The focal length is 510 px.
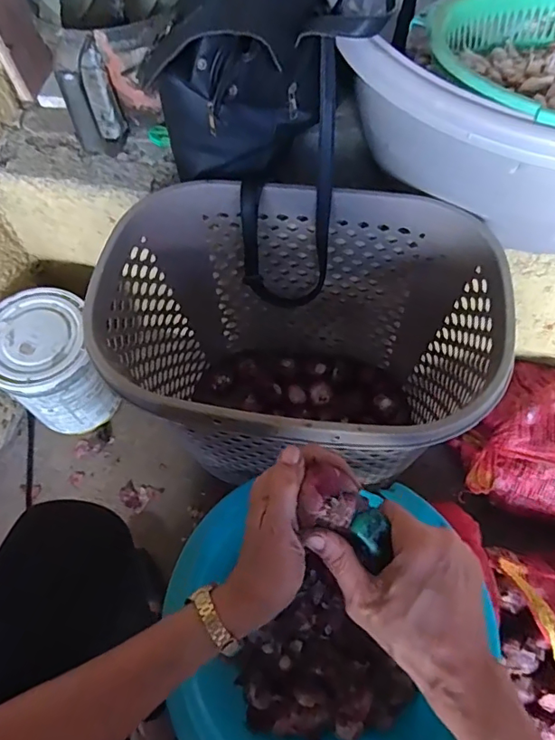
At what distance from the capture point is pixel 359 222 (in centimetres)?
66.3

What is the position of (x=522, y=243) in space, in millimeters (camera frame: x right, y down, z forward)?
(285, -147, 599)

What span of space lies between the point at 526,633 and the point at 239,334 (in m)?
0.621

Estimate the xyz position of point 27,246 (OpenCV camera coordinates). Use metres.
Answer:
(-0.413, -0.204, 0.850)

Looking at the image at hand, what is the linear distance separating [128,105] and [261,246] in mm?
269

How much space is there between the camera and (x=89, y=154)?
2.390 feet

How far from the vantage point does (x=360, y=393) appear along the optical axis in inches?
35.59

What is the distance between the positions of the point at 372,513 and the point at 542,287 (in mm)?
497

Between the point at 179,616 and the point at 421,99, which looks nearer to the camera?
the point at 179,616

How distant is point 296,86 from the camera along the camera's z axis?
55.4 cm

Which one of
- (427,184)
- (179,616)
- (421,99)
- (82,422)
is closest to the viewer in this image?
(179,616)

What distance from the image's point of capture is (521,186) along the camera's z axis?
0.522 meters

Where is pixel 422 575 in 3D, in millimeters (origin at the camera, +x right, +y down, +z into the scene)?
(92, 130, 326)

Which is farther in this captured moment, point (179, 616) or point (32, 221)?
point (32, 221)

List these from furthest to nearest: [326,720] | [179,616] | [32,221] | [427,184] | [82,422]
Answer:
[82,422]
[32,221]
[326,720]
[427,184]
[179,616]

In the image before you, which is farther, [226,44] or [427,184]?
[427,184]

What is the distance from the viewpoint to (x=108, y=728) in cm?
32.4

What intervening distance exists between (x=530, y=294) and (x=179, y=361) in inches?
20.81

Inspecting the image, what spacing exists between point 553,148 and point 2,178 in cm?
70.3

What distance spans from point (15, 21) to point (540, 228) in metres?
0.738

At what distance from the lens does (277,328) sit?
0.923m

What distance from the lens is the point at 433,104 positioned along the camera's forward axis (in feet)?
1.575

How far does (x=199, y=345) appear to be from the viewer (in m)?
0.869
